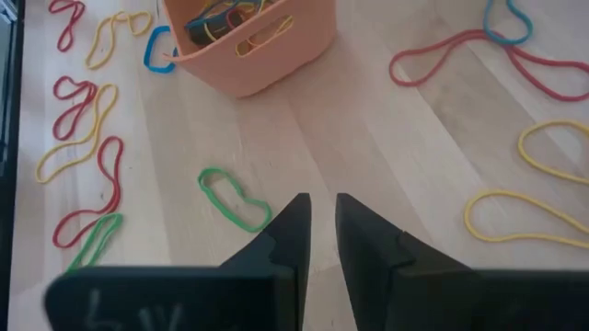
Distance and direction, both horizontal and vertical, from the gripper's aim to the orange bin seen at (237, 74)? Answer in centimeters. Roughly is fine. Count right and down as positive.
Answer:
[-5, -4]
How far in front of the end effector tip, along its axis, is the orange bin seen at (237, 74)? Answer in centimeters. Roughly is fine.
Answer:
15
